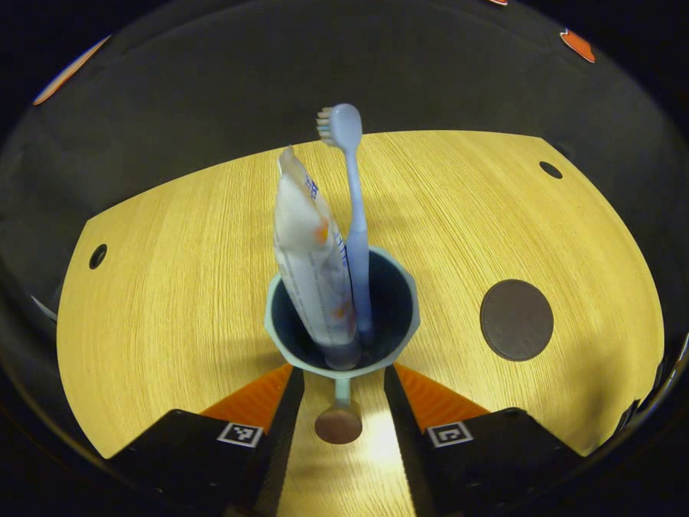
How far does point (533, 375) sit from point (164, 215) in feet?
1.791

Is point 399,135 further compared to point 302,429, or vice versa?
point 399,135

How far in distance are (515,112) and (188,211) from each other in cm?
62.6

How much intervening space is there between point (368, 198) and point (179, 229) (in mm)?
265

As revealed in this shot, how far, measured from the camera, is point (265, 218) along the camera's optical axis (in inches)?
11.46

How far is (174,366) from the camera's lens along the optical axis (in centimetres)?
19.0

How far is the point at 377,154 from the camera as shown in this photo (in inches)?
13.15

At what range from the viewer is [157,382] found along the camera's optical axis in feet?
0.583

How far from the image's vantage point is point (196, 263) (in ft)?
0.839

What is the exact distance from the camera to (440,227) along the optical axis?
0.865ft

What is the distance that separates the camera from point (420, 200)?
285 mm

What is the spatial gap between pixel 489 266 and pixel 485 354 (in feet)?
0.356

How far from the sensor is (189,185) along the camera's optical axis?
0.341 meters

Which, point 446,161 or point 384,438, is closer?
point 384,438

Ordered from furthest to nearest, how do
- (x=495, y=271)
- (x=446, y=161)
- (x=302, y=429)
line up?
(x=446, y=161), (x=495, y=271), (x=302, y=429)

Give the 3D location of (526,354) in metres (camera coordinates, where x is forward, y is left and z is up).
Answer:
(0.177, -0.183, -0.109)

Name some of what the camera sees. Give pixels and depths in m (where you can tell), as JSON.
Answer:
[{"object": "teal cup", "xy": [398, 296]}, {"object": "dark round coaster", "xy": [515, 320], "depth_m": 0.197}, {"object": "white toothpaste tube", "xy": [311, 261]}, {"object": "light blue toothbrush", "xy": [353, 208]}, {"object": "wooden desktop", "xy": [174, 285], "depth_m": 0.240}]

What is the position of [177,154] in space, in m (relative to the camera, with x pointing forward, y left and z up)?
(0.301, 0.277, 0.198)
